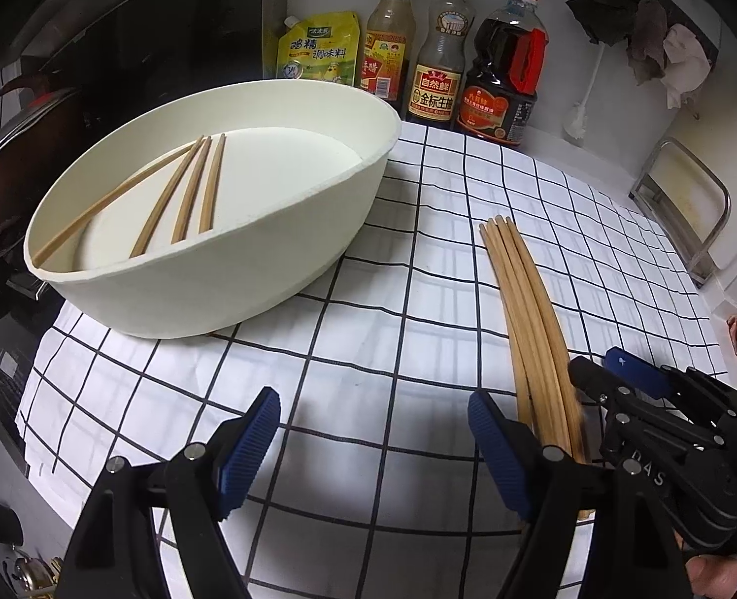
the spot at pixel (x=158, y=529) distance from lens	8.3 cm
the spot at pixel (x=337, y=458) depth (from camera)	12.4 cm
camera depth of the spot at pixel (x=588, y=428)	13.9 cm
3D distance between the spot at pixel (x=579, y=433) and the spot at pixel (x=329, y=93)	33.8 cm
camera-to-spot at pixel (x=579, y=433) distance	13.2 cm
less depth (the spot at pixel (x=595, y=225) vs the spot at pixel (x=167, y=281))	The spot at pixel (x=167, y=281)
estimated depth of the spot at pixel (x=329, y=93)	24.1 cm
